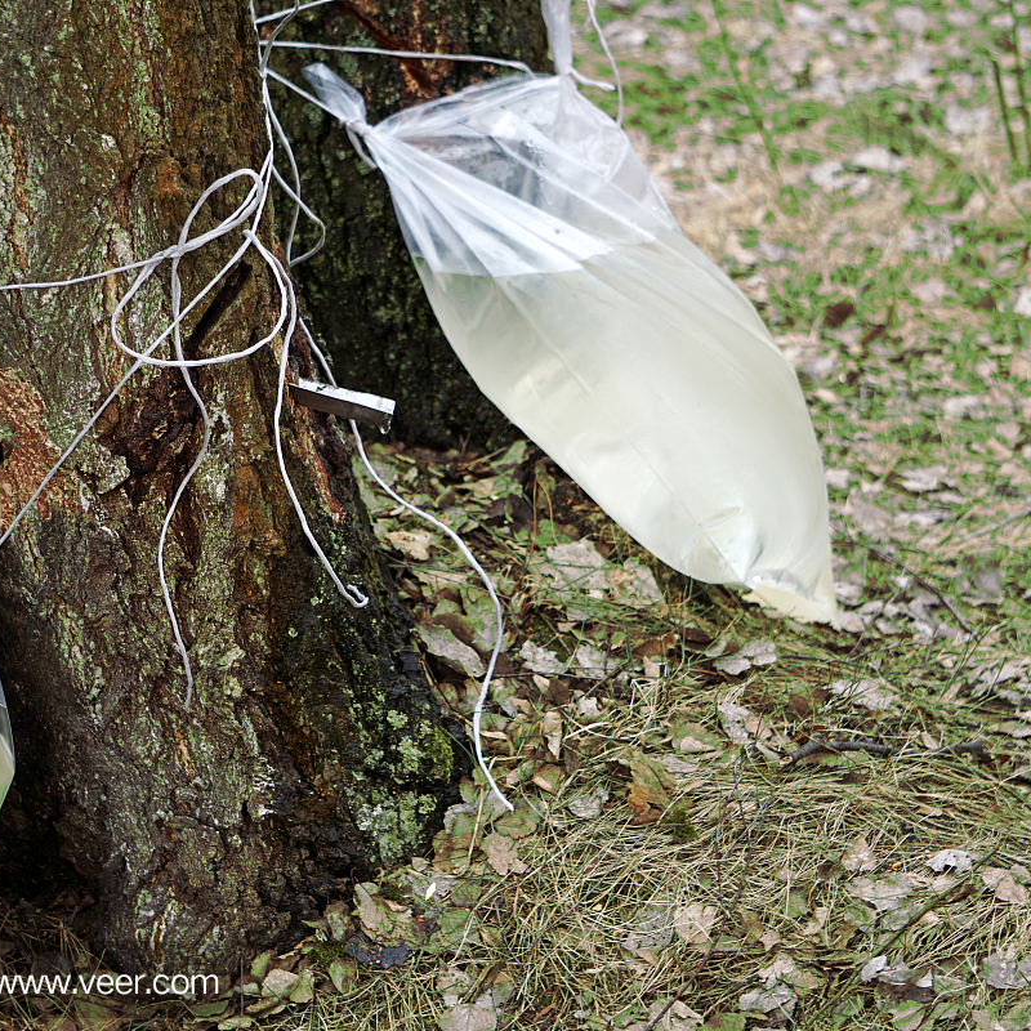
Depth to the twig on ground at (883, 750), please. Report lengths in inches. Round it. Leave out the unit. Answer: 36
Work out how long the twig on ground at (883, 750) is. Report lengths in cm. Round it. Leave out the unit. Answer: 13
